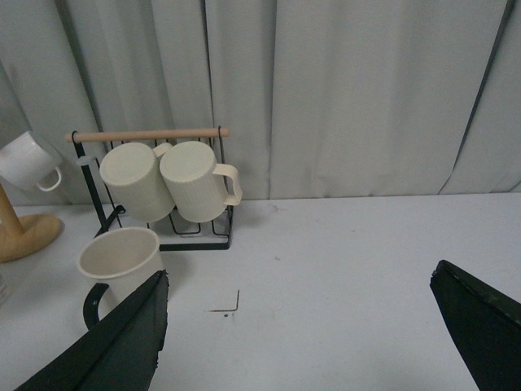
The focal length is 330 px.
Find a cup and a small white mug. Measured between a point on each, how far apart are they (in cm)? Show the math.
Cup: pixel (192, 173), depth ≈ 42.3 cm
Small white mug: pixel (129, 169), depth ≈ 42.6 cm
Gap in the image plane ≈ 8.5 cm
Depth gap = 42.6 - 42.3 = 0.3 cm
Straight-line distance = √(gap in the image plane² + depth gap²) = √(8.5² + 0.3²) = 8.5 cm
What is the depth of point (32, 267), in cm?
50.0
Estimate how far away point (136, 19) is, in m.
0.46
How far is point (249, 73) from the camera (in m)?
0.50
